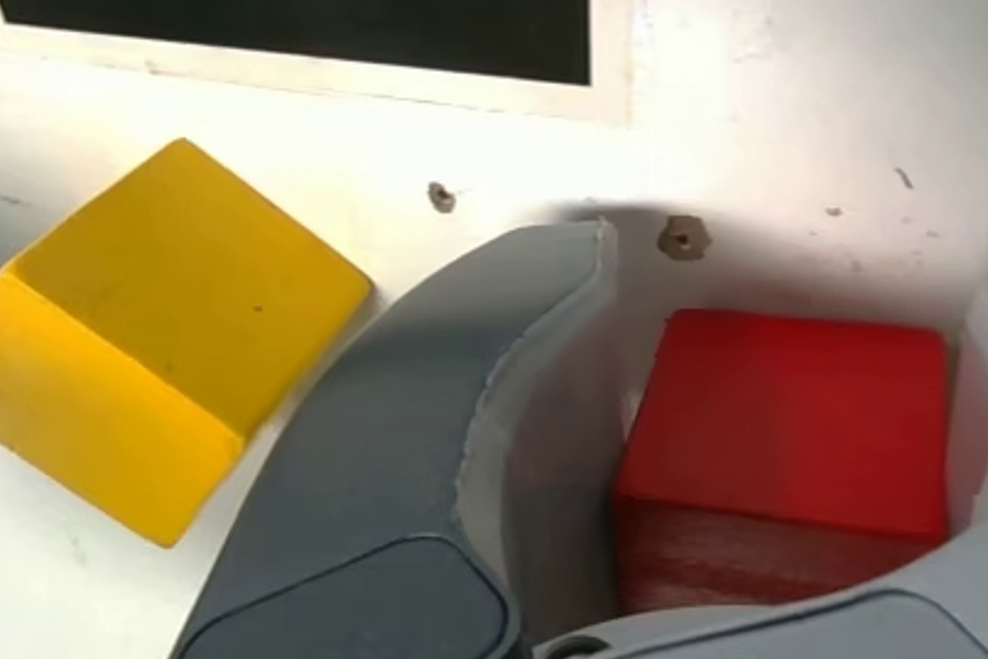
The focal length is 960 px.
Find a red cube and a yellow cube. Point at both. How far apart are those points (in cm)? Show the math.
Red cube: at (783, 459), depth ≈ 11.8 cm
Yellow cube: at (153, 329), depth ≈ 13.4 cm
Gap across the image ≈ 8.7 cm
Depth gap = 13.4 - 11.8 = 1.6 cm
Distance = sqrt(gap across the image^2 + depth gap^2) = sqrt(8.7^2 + 1.6^2) = 8.8 cm
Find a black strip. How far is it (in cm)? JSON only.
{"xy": [489, 1], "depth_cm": 12.8}
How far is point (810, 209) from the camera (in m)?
0.134
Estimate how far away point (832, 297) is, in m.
0.142
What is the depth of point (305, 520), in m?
0.078
